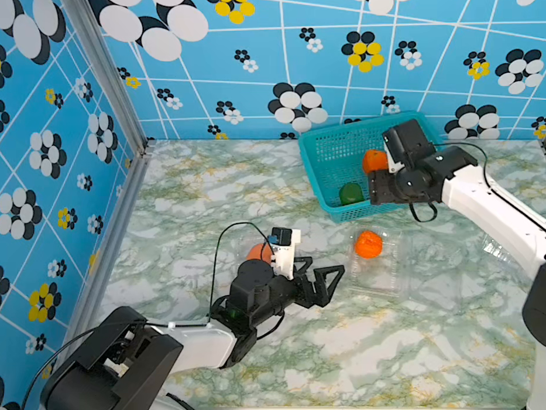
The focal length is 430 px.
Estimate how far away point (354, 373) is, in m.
0.839
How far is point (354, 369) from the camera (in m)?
0.846
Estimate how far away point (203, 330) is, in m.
0.599
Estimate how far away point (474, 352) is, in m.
0.865
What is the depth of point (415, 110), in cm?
119.2
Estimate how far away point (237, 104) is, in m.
1.181
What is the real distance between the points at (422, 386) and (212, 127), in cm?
85.1
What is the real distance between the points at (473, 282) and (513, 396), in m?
0.235
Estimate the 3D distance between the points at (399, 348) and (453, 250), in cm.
26.3
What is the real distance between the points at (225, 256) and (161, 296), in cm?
16.0
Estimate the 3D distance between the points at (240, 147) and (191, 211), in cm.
23.9
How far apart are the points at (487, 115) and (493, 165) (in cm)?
14.2
